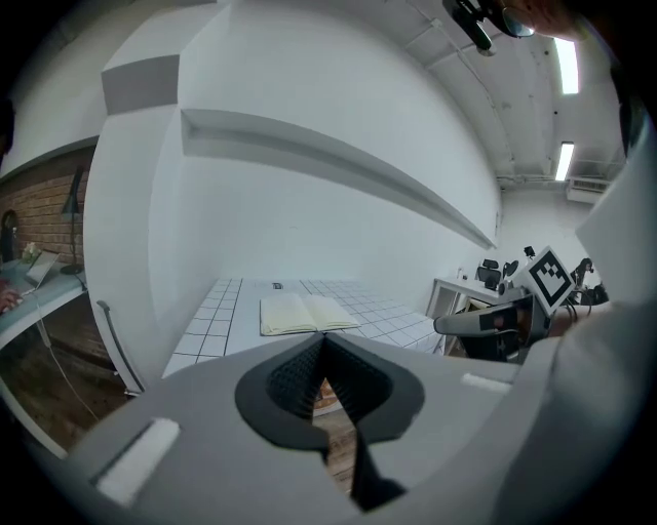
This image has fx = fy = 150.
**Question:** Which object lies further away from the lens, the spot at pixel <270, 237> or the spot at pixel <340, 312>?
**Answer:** the spot at pixel <270, 237>

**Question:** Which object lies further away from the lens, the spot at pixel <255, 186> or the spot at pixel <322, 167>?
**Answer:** the spot at pixel <322, 167>

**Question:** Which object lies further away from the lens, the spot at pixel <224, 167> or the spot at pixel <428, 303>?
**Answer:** the spot at pixel <428, 303>

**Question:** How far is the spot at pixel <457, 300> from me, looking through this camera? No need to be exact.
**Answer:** Close to 70 inches.

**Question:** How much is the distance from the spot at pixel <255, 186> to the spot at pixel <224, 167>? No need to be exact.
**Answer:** I get 7 inches.

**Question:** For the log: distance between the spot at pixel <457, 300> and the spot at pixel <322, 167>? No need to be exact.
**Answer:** It's about 95 inches.

